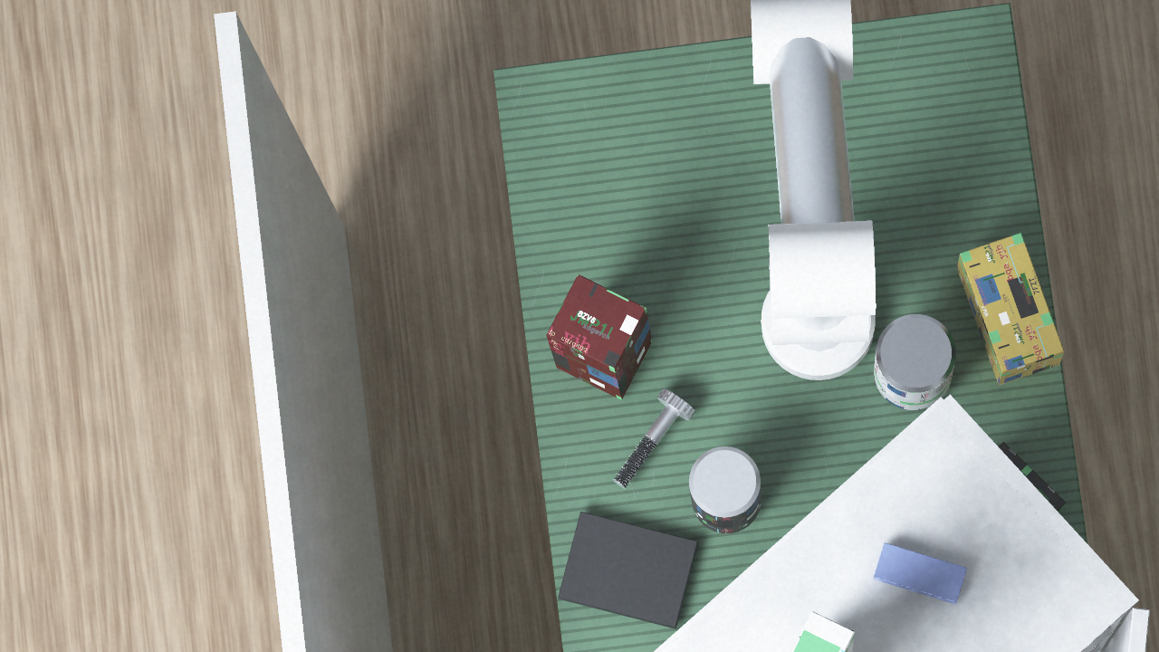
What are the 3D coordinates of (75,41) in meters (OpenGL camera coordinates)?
(-0.572, 0.323, -4.933)

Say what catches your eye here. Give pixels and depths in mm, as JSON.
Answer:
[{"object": "can", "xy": [725, 489], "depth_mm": 3996}]

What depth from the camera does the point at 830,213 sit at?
373.8 centimetres

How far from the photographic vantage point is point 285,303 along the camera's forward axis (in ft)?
13.271

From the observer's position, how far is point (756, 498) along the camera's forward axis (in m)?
3.998

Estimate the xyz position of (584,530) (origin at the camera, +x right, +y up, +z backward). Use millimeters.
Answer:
(5, -193, -4098)

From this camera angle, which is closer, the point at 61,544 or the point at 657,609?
the point at 657,609

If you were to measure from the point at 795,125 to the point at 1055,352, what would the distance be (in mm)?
409

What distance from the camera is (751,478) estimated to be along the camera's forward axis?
13.111 ft

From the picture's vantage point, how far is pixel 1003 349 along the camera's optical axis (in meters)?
4.053

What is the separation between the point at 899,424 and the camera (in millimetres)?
4122

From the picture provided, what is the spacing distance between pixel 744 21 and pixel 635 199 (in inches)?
30.35

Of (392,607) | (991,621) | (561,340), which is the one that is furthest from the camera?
(392,607)

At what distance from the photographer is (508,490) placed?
481.7cm

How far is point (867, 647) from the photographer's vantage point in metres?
3.509

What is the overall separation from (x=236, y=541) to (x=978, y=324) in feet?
3.476

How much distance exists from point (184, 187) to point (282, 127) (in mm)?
672

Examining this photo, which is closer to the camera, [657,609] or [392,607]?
[657,609]
